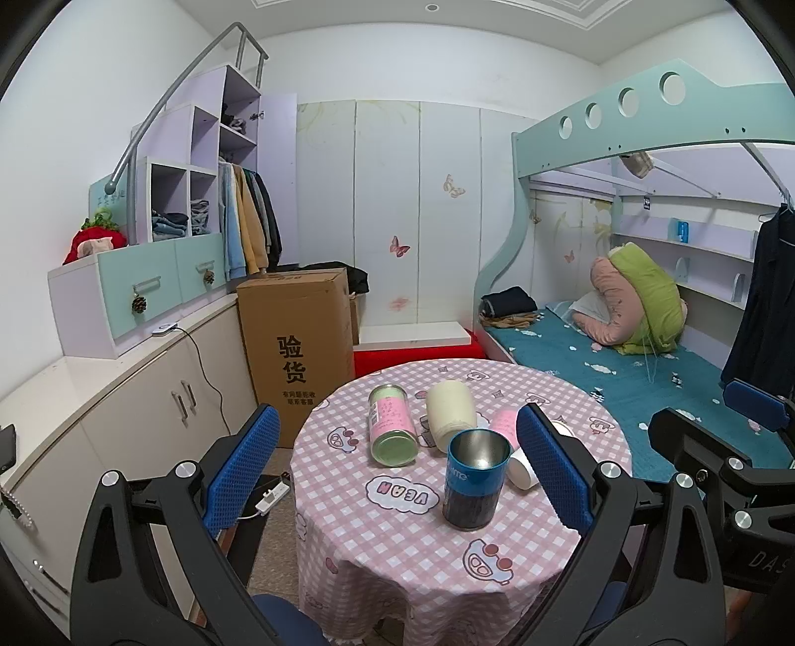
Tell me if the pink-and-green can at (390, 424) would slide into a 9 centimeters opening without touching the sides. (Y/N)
Y

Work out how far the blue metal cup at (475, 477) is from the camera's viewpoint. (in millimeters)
about 259 millimeters

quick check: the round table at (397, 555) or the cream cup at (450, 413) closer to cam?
the round table

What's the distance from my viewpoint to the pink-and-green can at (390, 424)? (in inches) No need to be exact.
about 16 inches

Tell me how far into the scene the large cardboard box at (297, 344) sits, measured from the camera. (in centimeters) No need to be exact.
about 122 centimeters

